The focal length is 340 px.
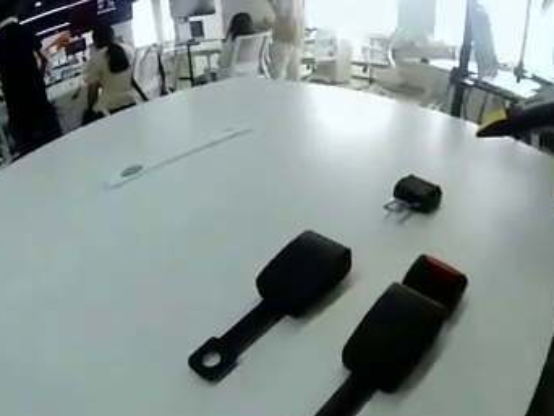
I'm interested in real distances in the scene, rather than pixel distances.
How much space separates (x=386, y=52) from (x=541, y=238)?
3766mm

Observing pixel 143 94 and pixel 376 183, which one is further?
pixel 143 94

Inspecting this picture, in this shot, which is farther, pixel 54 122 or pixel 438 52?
pixel 438 52

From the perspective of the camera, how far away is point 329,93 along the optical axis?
0.903 meters

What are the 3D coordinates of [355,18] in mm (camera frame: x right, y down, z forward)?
(882, -2279, 3539)

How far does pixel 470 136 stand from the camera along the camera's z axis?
664 mm

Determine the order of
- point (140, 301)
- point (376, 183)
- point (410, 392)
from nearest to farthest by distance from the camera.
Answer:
point (410, 392) → point (140, 301) → point (376, 183)

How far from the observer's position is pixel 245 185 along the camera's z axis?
1.389ft

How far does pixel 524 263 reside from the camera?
29.6 cm

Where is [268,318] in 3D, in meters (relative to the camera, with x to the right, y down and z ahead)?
(-0.007, 0.081, 0.245)

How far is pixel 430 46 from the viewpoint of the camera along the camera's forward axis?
3.053 metres

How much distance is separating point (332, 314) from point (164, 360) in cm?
13.0

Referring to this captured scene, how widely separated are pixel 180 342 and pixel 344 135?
1.518ft

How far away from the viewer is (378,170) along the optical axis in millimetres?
461

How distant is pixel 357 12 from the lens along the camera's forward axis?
348.2cm

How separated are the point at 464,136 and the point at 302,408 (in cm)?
67.4

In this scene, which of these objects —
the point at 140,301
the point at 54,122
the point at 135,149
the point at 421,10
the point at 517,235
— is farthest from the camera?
the point at 421,10

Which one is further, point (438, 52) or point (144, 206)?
point (438, 52)

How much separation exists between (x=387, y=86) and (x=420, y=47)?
58.4cm

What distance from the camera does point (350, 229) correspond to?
342 millimetres

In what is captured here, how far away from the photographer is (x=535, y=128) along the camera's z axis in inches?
11.39

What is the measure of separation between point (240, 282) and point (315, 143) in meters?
0.329

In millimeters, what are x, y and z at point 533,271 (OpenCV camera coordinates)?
(270, 51, 284)
